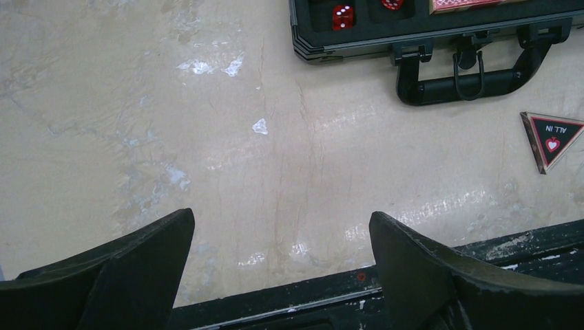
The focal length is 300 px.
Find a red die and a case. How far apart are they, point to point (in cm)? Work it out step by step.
Red die: at (343, 14), depth ~ 26.7 cm
Case: at (402, 34), depth ~ 26.2 cm
Offset in the image plane ~ 5.5 cm
Depth offset = 26.7 - 26.2 = 0.5 cm
Straight-line distance = sqrt(offset in the image plane**2 + depth offset**2) = sqrt(5.5**2 + 0.5**2) = 5.5 cm
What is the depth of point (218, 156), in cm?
32.8
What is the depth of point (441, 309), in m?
0.08
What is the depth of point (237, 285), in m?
0.34
